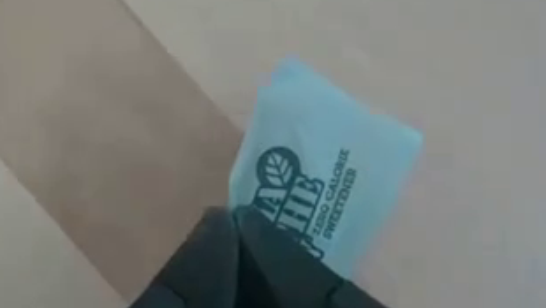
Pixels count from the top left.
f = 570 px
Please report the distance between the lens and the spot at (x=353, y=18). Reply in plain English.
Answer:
The estimated depth of the spot at (x=353, y=18) from the camera is 152 mm.
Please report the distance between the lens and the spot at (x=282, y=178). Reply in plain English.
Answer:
The estimated depth of the spot at (x=282, y=178) from the camera is 121 mm.
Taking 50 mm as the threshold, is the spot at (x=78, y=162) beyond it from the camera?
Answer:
yes
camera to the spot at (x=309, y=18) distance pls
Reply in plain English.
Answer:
The spot at (x=309, y=18) sits 149 mm from the camera.
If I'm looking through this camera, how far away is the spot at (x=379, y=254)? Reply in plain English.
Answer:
The distance from the camera to the spot at (x=379, y=254) comes out to 146 mm.
